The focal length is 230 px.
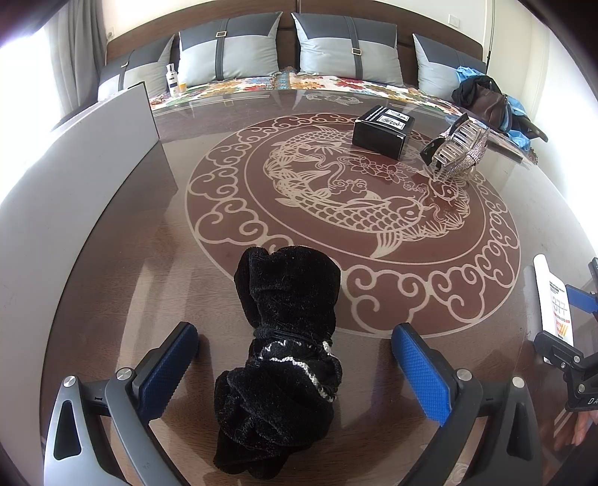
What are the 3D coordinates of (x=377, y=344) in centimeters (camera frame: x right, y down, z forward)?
(4.5, 4.5, 11.0)

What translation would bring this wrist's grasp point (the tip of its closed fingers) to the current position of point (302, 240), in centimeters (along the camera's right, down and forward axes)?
(0.7, -4.8, 2.1)

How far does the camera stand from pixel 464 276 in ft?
0.44

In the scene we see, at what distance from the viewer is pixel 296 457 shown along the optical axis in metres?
0.08

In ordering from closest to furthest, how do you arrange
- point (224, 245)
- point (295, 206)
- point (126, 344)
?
1. point (126, 344)
2. point (224, 245)
3. point (295, 206)

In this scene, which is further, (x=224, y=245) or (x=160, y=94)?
(x=160, y=94)

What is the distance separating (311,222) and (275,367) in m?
0.11

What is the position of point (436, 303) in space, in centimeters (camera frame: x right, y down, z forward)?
(9.0, 2.7, 12.2)

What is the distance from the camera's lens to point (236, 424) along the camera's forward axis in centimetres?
6.0

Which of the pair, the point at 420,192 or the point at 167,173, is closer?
the point at 420,192

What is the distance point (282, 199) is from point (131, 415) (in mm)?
166

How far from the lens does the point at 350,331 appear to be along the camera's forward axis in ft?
0.38

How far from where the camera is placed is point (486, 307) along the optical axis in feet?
0.39

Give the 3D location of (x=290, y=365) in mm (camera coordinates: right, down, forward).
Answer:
(-1, 35, 71)

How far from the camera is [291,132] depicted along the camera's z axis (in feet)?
0.84

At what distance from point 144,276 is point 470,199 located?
308 millimetres

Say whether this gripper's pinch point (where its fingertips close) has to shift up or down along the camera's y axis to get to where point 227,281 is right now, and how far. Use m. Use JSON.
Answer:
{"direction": "up", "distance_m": 0.022}

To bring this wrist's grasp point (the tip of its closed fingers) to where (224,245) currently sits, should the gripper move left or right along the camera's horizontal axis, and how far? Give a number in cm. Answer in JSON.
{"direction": "left", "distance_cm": 4.5}

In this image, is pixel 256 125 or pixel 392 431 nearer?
pixel 392 431

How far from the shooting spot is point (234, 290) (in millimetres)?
130

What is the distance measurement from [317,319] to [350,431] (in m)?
0.06

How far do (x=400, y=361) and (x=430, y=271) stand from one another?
0.07m

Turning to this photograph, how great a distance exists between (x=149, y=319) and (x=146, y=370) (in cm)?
6.0

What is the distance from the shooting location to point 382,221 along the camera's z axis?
0.533 feet

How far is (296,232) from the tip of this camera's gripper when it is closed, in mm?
59

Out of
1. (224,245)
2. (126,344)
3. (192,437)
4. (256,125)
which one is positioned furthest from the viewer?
(256,125)

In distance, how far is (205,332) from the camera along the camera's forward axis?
0.12 metres
